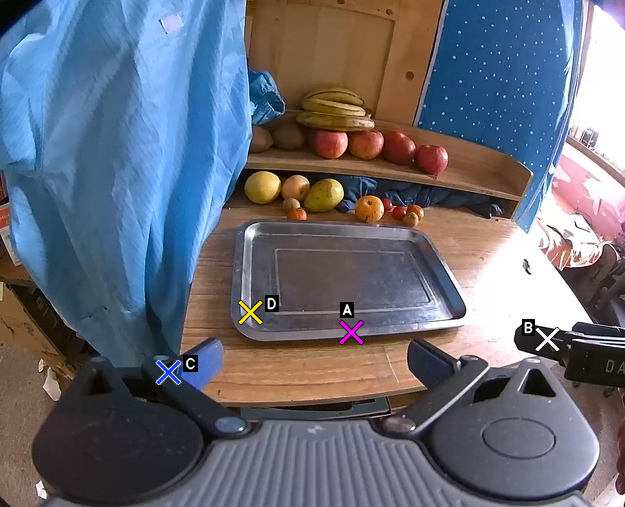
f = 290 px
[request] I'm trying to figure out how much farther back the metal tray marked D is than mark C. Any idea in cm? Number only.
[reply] 22.9
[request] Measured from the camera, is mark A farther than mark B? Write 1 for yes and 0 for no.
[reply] 1
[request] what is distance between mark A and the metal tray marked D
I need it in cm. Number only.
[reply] 11.1
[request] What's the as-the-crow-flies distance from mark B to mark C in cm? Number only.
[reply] 19.2
